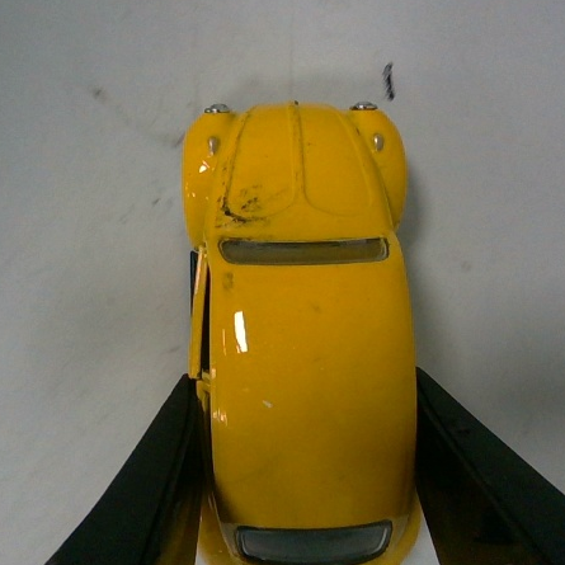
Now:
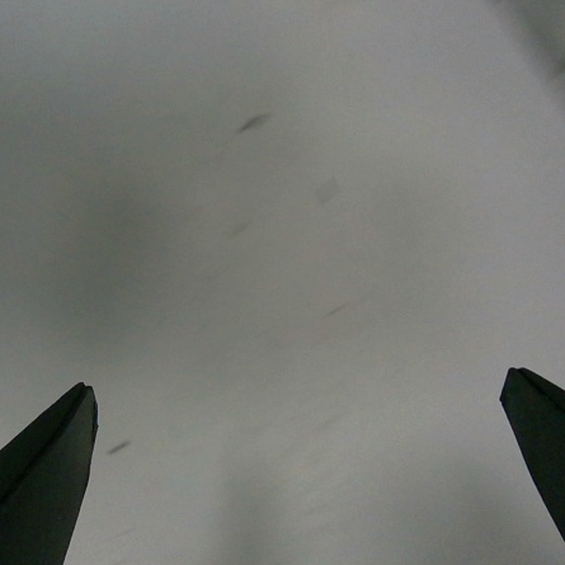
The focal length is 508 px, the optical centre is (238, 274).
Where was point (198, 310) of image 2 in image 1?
[22, 300]
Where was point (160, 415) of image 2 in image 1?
out of view
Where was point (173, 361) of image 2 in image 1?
out of view
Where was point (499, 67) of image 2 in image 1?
out of view
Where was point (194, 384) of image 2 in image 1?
out of view
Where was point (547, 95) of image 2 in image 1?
out of view
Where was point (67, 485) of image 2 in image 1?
on the gripper
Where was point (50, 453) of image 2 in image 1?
on the gripper
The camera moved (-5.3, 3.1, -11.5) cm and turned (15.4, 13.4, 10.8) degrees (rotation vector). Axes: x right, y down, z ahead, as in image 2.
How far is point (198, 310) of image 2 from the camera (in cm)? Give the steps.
In image 1: (22, 300)
Lens distortion: small
With the camera's turn undone = (22, 300) rotated by (-15.4, -13.4, -10.8) degrees = (-133, 520)
Disparity in x = -133 - 198 = -331 px
Pixels from centre = -133 - 238 = -371 px
Depth = (focal length × move right - pixels from centre × move ahead) / disparity = (508 × (-5.3) - (-371) × (-11.5)) / (-331) = (-2692.4 - 4266.5) / (-331) = -6958.9 / (-331) = 21.0 cm
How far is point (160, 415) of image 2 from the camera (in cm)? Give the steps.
In image 1: out of view, so can't triangulate
Estimated depth ≈ 19.1 cm
